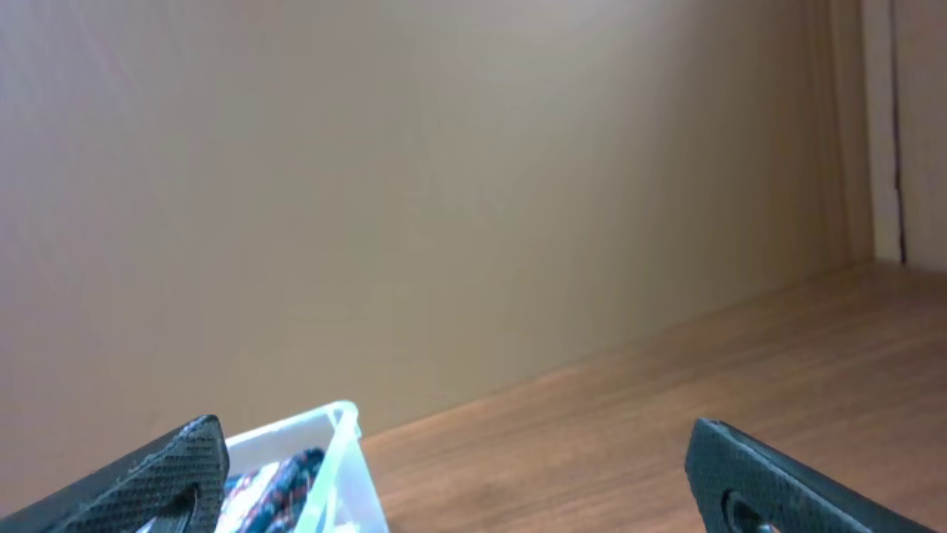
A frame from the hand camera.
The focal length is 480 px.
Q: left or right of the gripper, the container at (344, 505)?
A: Pretty sure it's left.
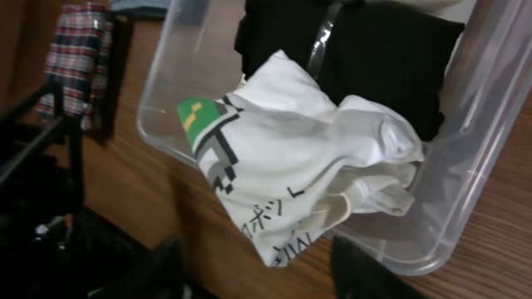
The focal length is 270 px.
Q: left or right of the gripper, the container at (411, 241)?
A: Pretty sure it's right.
